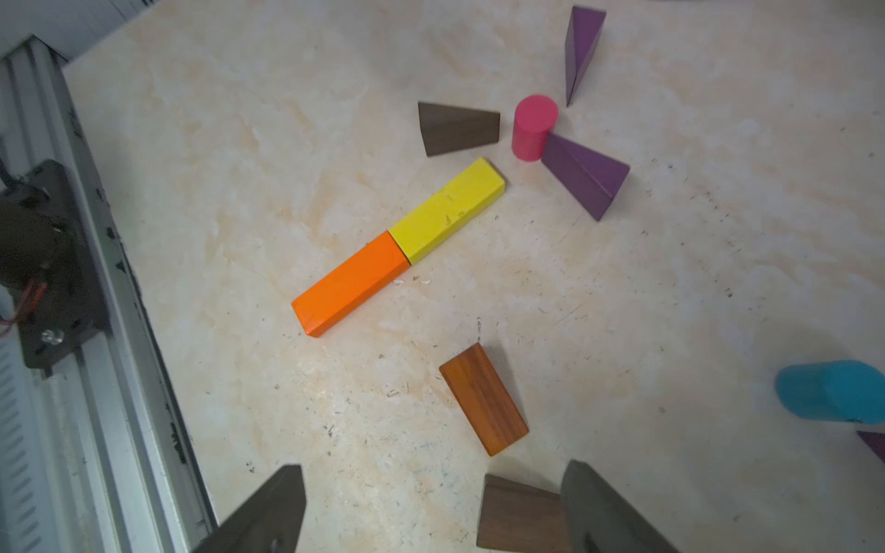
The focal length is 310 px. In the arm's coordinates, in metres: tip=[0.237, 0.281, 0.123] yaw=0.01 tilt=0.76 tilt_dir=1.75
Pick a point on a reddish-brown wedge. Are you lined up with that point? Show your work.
Reddish-brown wedge: at (483, 404)
Where the gripper would land, going straight down: (464, 428)
Offset right in the picture ≈ 0.013 m
Offset up in the picture ≈ 0.015 m
Picture right, in the arm's axes = (cos(yaw), sin(yaw)) = (cos(0.01), sin(0.01)) = (1.000, 0.010)
Picture up, in the arm's axes = (-sin(yaw), cos(yaw)) = (-0.010, 1.000)
Move = offset right * picture right + offset up * picture up = 0.013 * (1.000, 0.010) + 0.015 * (-0.010, 1.000) = (0.013, 0.015) m
Target = tip + move = (0.237, 0.281) + (0.013, 0.015) = (0.250, 0.296) m
Distance to move = sqrt(0.013^2 + 0.015^2) = 0.01985 m
Lined up (within 0.02 m)? 0.01985 < 0.02, so yes
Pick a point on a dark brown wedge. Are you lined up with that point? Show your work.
Dark brown wedge: at (520, 519)
Where the gripper would land, going straight down: (464, 428)
Offset right in the picture ≈ 0.032 m
Offset up in the picture ≈ -0.041 m
Picture right, in the arm's axes = (cos(yaw), sin(yaw)) = (cos(0.01), sin(0.01)) = (1.000, 0.010)
Picture up, in the arm's axes = (-sin(yaw), cos(yaw)) = (-0.010, 1.000)
Move = offset right * picture right + offset up * picture up = 0.032 * (1.000, 0.010) + (-0.041) * (-0.010, 1.000) = (0.032, -0.041) m
Target = tip + move = (0.237, 0.281) + (0.032, -0.041) = (0.269, 0.240) m
Distance to move = sqrt(0.032^2 + (-0.041)^2) = 0.052 m
Lined up (within 0.02 m)? 0.052 >= 0.02, so no
